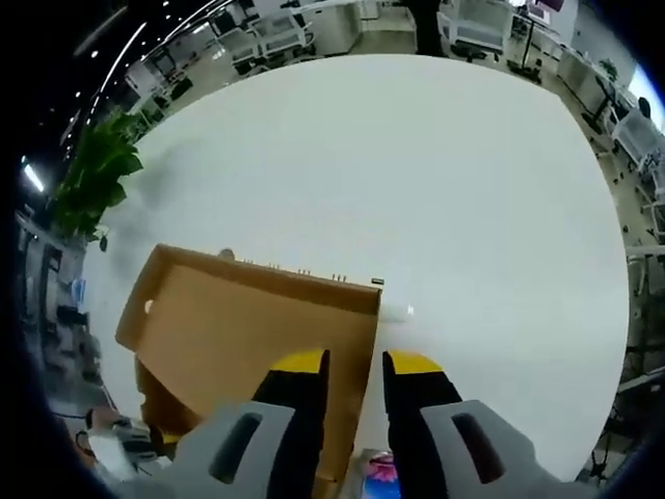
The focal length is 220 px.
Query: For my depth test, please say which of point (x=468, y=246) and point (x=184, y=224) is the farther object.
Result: point (x=184, y=224)
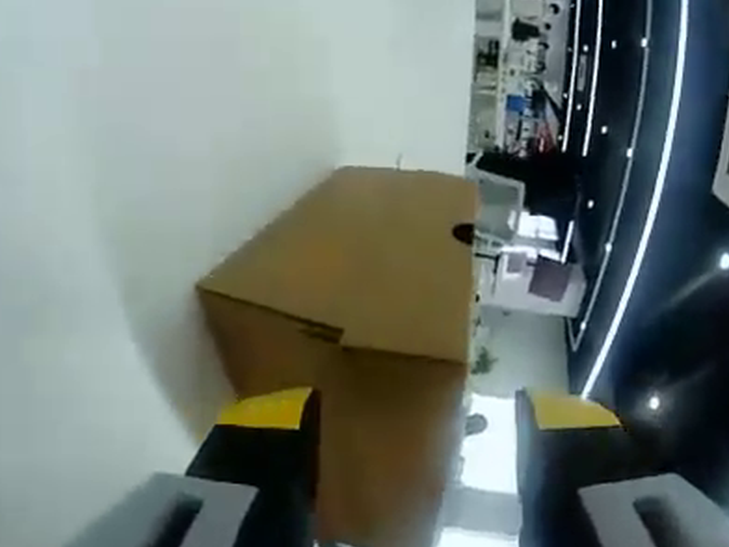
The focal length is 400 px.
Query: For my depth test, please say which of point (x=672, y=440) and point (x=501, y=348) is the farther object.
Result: point (x=501, y=348)
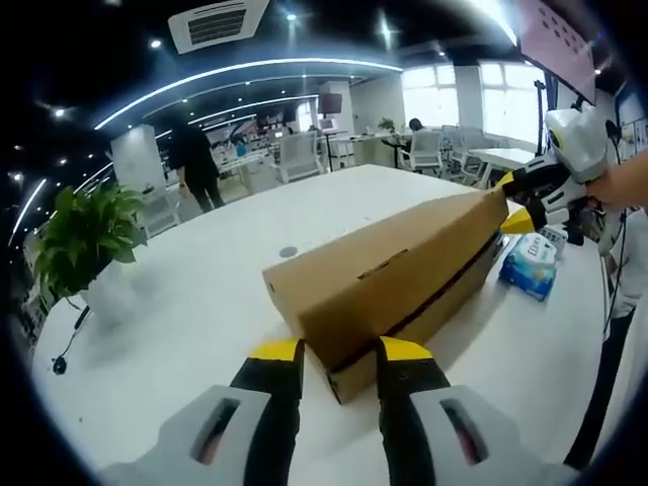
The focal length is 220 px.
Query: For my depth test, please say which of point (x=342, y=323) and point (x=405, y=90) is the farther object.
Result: point (x=405, y=90)
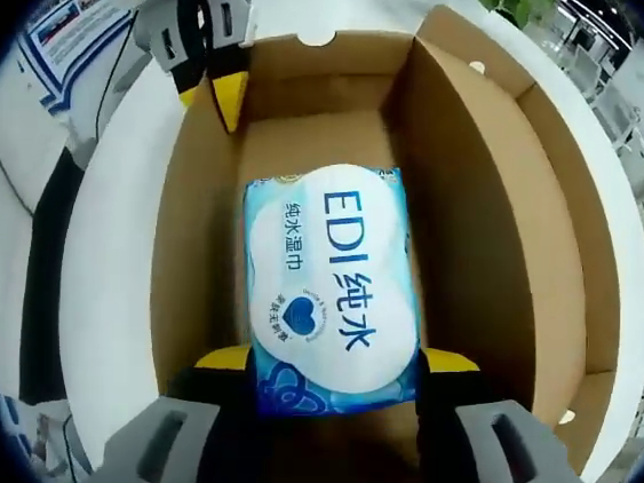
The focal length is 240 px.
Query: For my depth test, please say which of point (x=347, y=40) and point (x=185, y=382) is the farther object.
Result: point (x=347, y=40)
